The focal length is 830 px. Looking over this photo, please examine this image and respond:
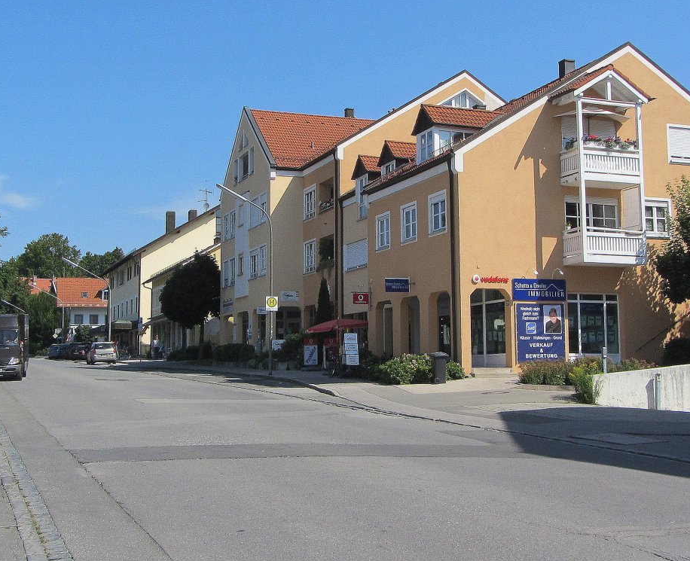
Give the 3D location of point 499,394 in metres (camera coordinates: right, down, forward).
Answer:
(4.17, 3.06, 22.34)

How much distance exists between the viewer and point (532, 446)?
13205 mm

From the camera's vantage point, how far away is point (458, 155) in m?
27.7

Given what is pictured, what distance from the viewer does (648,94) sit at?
102ft

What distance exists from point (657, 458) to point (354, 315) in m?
25.1

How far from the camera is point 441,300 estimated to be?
30624 mm

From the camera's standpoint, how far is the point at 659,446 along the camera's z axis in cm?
1312

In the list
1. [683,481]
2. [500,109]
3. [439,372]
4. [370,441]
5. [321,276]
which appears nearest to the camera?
[683,481]

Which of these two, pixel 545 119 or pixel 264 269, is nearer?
pixel 545 119

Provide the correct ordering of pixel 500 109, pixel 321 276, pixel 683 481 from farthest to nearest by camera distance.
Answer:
pixel 321 276 > pixel 500 109 > pixel 683 481

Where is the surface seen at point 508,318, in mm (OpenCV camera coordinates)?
(5484, 1286, 27750)

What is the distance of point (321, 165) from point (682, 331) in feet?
61.6

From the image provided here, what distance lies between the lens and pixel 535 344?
91.1 feet

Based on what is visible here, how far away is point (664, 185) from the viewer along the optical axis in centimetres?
3068

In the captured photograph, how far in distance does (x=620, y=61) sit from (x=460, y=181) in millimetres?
8600

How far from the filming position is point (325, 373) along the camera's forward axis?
31645 mm

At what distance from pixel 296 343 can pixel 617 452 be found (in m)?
26.2

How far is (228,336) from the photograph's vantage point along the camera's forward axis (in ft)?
169

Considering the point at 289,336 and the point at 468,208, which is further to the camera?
the point at 289,336

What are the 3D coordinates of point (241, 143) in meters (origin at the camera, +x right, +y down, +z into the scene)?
(-6.17, -8.16, 49.01)

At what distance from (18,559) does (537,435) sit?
10183 millimetres

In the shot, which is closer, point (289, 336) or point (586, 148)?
point (586, 148)

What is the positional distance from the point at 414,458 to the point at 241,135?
39625 mm
